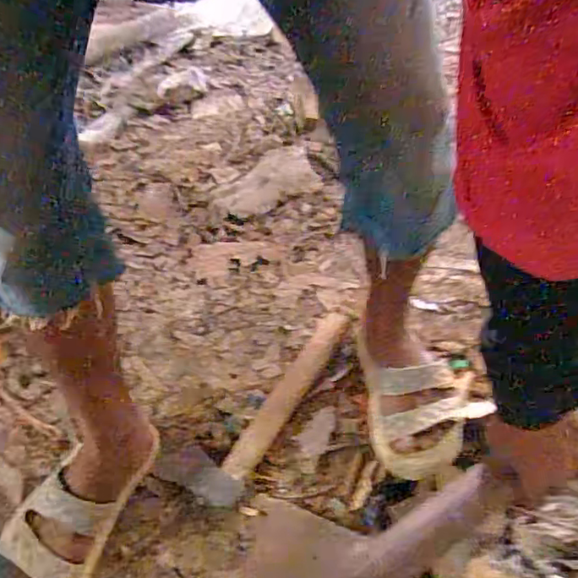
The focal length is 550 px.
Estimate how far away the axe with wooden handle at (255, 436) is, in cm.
79.8
